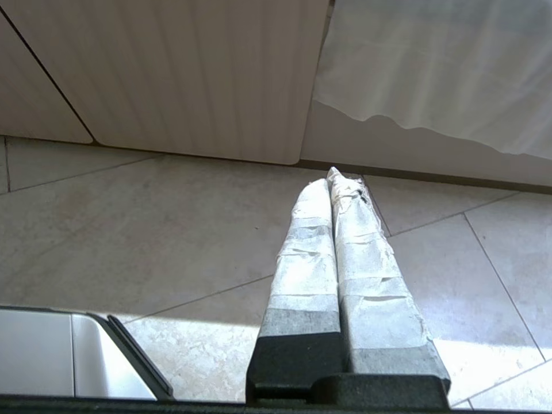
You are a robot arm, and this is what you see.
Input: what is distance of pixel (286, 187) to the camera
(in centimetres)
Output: Pixel (286, 187) sits 80.9 centimetres from the camera.
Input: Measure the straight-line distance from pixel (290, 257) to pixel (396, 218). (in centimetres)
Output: The Euclidean distance from pixel (290, 257) to pixel (396, 218) measures 73.8 centimetres.
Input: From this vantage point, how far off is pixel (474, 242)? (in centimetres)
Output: Measured from the camera, pixel (474, 242) is 77.7 centimetres away.
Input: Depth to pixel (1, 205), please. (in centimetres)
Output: From the lens, pixel (1, 205) is about 77.3 centimetres away.
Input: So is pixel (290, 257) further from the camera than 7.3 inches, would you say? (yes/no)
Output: no
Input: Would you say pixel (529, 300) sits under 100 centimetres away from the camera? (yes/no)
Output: yes
